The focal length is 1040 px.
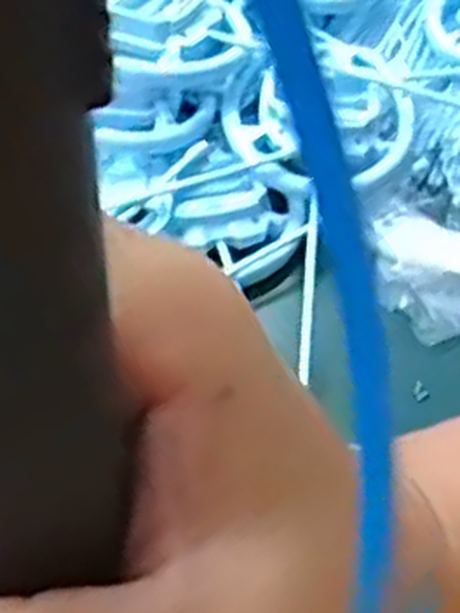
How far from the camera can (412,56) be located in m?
0.621

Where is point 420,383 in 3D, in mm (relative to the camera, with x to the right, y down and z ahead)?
(95, 39, 516)

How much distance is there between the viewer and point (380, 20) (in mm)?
636

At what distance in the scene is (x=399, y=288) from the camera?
539 millimetres

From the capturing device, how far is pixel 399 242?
0.551 meters

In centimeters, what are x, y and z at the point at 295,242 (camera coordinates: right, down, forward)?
(3.4, -3.3, 53.8)

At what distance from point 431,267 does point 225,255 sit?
0.108 metres

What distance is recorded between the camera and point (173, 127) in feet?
1.778

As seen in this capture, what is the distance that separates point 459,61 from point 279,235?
6.50 inches

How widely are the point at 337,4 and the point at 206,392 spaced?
1.716ft

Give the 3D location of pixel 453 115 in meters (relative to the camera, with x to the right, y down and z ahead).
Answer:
(0.127, -0.109, 0.579)

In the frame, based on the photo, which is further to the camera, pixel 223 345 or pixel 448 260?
pixel 448 260

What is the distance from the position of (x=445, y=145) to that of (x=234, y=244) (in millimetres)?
139

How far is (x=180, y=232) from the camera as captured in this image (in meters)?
0.538

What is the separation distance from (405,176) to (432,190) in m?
0.018

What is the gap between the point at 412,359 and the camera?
52.3 centimetres

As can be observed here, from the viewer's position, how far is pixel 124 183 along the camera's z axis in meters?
0.547

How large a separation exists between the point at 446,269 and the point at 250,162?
119 millimetres

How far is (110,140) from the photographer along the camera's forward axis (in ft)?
1.789
